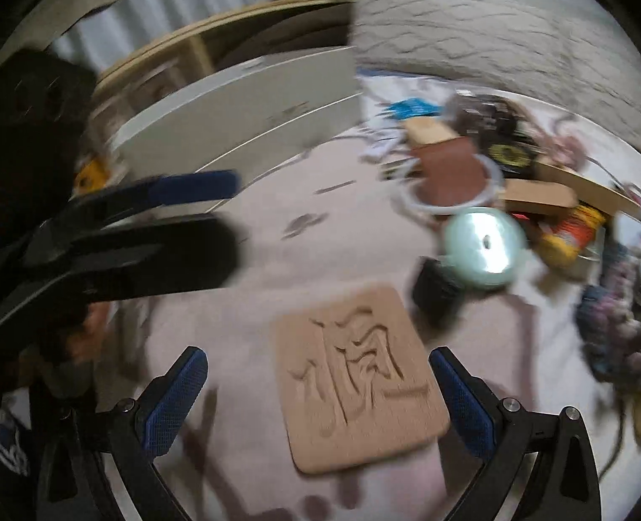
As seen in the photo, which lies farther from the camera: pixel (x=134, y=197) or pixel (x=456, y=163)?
pixel (x=456, y=163)
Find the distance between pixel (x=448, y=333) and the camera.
approx. 112 mm
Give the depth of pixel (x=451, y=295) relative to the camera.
approx. 102 mm
